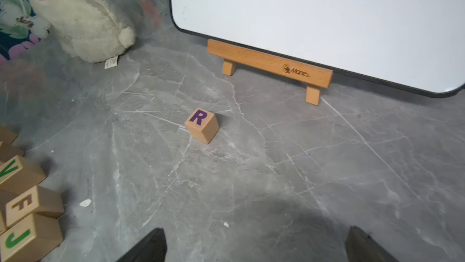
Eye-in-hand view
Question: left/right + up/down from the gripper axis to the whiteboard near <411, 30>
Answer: 16.0cm right, 9.2cm up.

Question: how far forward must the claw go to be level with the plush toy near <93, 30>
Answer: 31.7cm.

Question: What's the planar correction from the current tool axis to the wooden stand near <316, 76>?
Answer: 7.9cm right, 4.5cm up.

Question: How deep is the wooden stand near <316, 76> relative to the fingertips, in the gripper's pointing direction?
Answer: 16.9cm.

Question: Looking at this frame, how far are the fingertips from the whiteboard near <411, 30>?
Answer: 23.6cm.

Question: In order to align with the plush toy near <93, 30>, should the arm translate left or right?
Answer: Left.

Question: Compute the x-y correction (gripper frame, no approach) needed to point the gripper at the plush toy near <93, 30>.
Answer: 29.4cm left, 9.5cm up.

